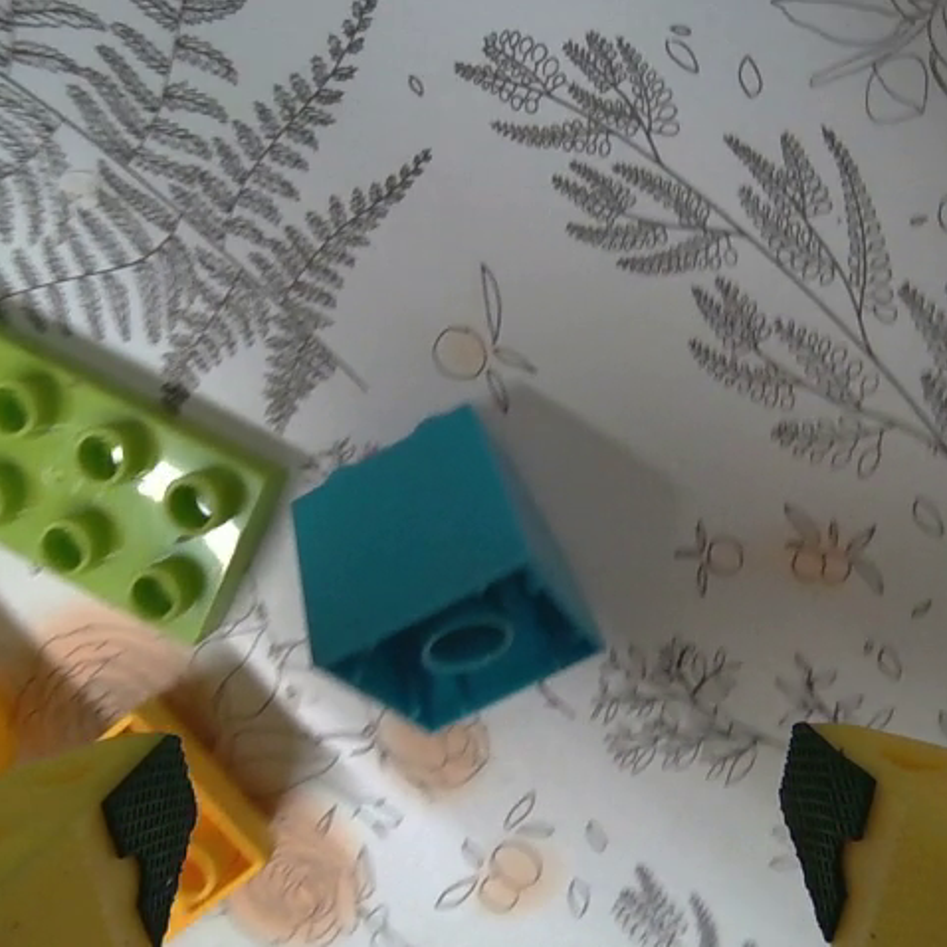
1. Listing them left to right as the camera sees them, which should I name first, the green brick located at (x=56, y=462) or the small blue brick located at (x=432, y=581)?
the green brick
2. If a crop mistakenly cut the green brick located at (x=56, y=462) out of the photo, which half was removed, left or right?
left
